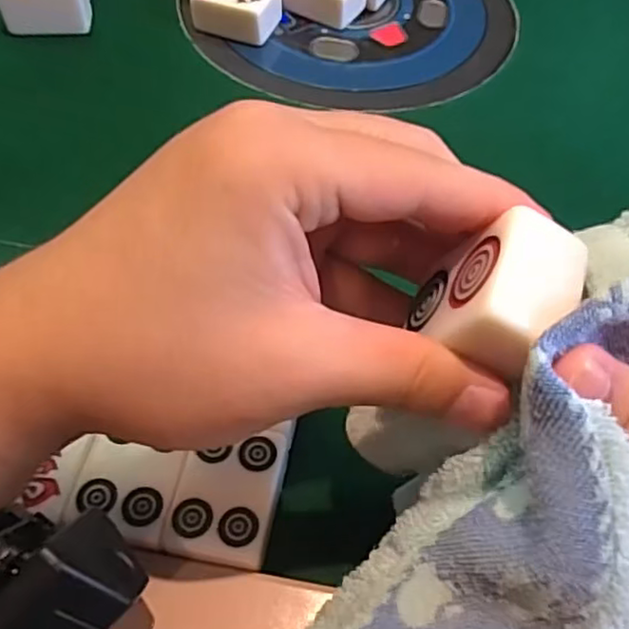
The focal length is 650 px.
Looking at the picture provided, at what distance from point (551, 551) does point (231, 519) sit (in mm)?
126

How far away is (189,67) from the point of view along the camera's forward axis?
0.423 metres

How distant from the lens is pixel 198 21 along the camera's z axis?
1.439ft

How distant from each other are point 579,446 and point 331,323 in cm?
6.2

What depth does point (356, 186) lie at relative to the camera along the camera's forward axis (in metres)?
0.150

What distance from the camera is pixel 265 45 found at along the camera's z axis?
0.440 metres

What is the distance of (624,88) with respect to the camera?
16.57 inches

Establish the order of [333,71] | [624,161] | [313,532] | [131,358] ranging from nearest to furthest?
[131,358] < [313,532] < [624,161] < [333,71]

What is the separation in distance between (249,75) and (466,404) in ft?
1.045

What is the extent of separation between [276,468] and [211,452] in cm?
2.5

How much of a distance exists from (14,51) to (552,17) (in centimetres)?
37.0

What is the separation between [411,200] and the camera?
158 mm

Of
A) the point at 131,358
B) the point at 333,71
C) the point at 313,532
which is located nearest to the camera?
the point at 131,358

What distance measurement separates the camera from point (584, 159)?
0.385 metres

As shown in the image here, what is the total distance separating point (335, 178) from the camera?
14.8cm

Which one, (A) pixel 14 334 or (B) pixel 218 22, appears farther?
(B) pixel 218 22

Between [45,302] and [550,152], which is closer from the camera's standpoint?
[45,302]

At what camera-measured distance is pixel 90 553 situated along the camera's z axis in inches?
7.14

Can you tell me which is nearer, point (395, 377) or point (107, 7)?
point (395, 377)

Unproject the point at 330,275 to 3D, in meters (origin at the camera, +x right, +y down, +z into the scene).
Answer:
(0.005, -0.012, 0.200)

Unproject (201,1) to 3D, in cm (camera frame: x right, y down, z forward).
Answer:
(-7.1, -20.0, 42.7)

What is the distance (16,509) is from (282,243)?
0.414 ft

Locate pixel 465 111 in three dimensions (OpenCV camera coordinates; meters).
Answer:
(0.095, -0.127, 0.408)
